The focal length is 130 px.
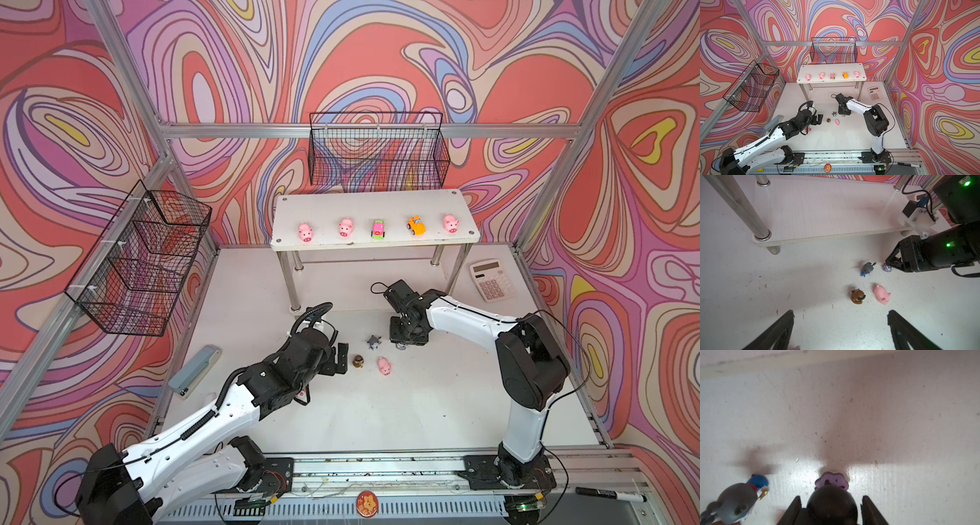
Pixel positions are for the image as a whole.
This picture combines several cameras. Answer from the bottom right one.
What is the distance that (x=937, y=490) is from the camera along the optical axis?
0.436ft

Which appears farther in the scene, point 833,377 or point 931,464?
point 931,464

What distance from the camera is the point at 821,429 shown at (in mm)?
118

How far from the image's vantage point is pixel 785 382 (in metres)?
0.106

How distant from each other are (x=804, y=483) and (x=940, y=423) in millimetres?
140

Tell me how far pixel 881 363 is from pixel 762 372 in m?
0.103

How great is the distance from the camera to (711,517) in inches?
3.60

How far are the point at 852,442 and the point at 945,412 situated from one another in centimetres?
8.2

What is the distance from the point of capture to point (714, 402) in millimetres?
110

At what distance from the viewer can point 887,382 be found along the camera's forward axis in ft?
0.352

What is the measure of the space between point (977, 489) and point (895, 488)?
0.246 ft

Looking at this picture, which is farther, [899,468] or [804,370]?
[899,468]

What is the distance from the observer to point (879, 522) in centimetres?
6.8

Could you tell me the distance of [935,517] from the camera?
0.141m

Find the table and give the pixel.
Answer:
(909, 416)

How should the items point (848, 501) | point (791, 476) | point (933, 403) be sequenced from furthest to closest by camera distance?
point (791, 476)
point (933, 403)
point (848, 501)

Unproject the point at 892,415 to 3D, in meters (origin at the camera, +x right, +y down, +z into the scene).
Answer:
(0.046, -0.019, 0.114)

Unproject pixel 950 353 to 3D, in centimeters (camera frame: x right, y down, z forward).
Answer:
(8.6, -6.2, 10.2)

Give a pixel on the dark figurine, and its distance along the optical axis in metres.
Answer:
[832,511], 0.080 metres
